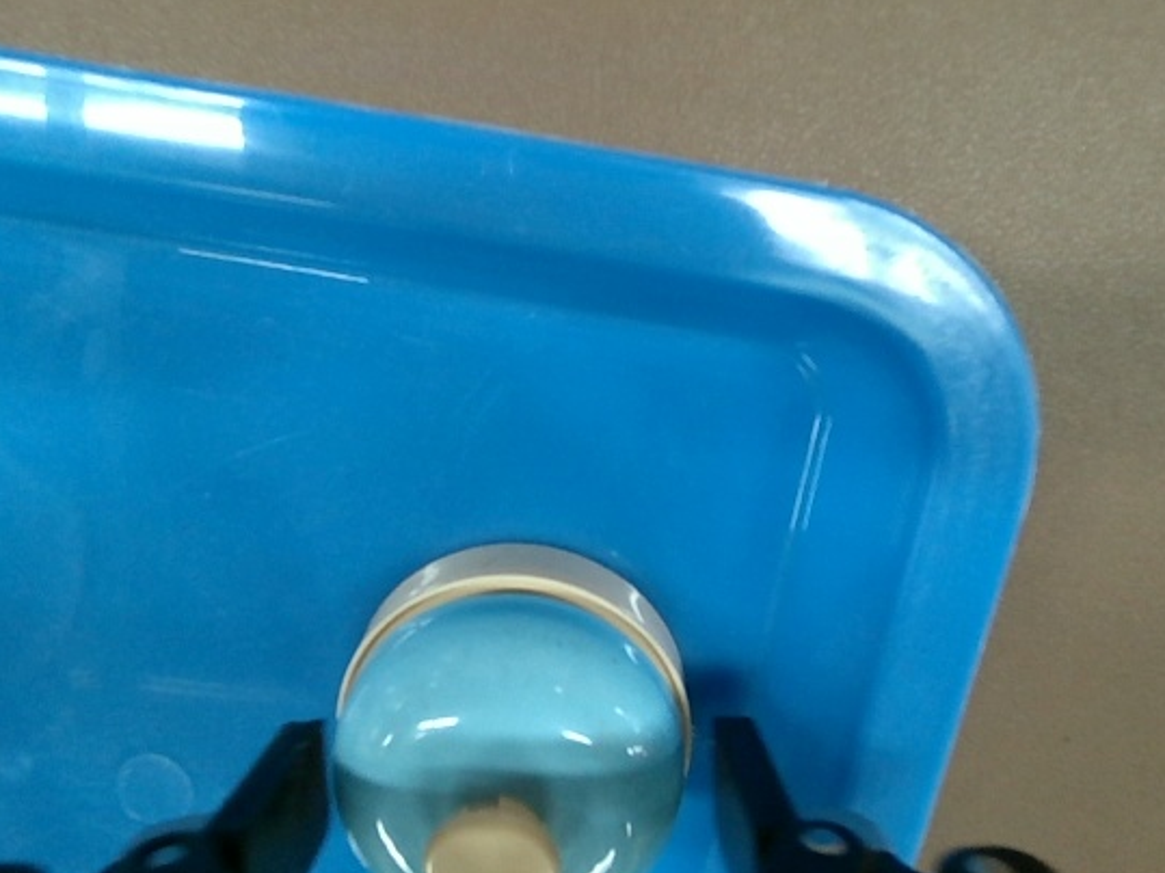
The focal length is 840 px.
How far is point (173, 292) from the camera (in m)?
0.145
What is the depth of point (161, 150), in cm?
10.7
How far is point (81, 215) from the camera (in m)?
0.137
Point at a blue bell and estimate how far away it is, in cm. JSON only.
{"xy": [511, 733], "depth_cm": 12.3}
